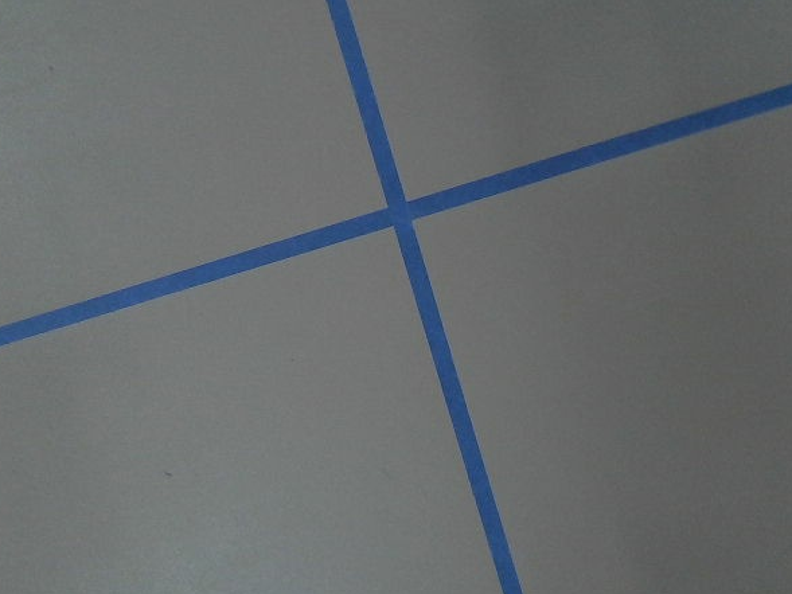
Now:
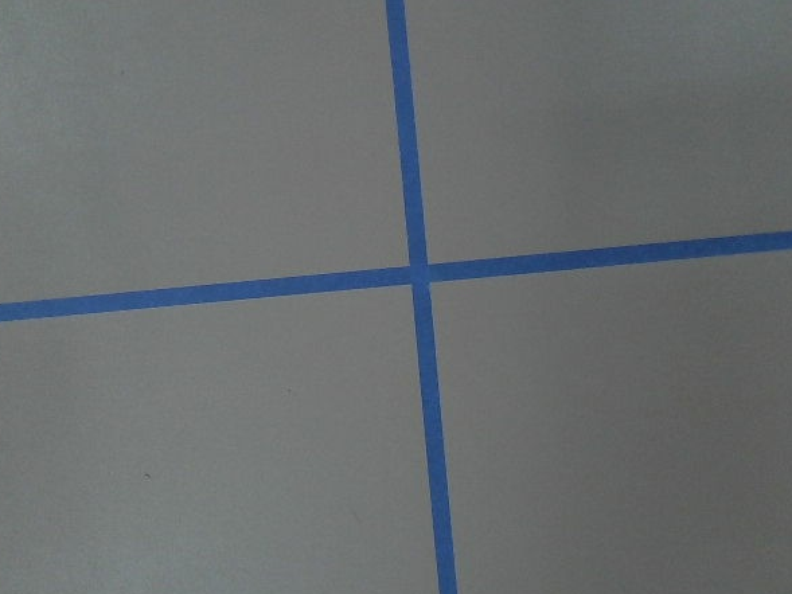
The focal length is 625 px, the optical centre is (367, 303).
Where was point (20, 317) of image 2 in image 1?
[5, 342]
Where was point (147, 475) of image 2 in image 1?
[167, 473]
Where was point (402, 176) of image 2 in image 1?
[362, 116]
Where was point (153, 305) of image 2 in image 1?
[136, 302]
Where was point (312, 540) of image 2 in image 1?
[347, 504]
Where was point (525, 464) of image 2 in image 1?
[545, 385]
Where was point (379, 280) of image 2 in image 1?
[360, 228]
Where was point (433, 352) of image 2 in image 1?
[430, 291]
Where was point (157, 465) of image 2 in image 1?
[176, 462]
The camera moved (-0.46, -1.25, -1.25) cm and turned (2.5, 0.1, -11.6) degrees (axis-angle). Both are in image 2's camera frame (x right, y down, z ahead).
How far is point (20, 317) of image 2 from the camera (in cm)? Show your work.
Match in image 1: (5, 342)
Lens distortion: small
With the camera's turn undone = (5, 342) rotated by (-2.5, -0.1, 11.6) degrees = (0, 295)
Parallax in y = 295 - 317 = -22 px
Pixels from centre = 295 - 303 = -8 px
Depth = (focal length · move down - pixels from centre · move ahead) / parallax = (625 · (-1.25) - (-8) · (-1.25)) / (-22) = (-781.25 - 10) / (-22) = -791.25 / (-22) = 36.0 cm
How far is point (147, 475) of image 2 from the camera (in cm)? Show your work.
Match in image 1: (167, 473)
Lens distortion: small
With the camera's turn undone = (167, 473) rotated by (-2.5, -0.1, 11.6) degrees = (130, 458)
Parallax in x = 130 - 147 = -17 px
Pixels from centre = 130 - 367 = -237 px
Depth = (focal length · move right - pixels from centre · move ahead) / parallax = (625 · (-0.46) - (-237) · (-1.25)) / (-17) = (-287.5 - 296.25) / (-17) = -583.75 / (-17) = 34.3 cm
